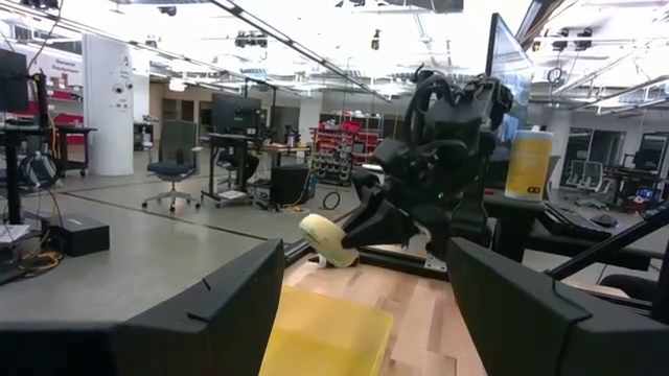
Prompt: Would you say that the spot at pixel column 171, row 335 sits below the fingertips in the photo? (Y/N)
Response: Y.

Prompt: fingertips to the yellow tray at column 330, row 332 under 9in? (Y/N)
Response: N.

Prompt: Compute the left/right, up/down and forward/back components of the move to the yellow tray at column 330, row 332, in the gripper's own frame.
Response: 0.8in to the left, then 12.0in down, then 11.6in forward.

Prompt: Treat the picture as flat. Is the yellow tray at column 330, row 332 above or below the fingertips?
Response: Below.

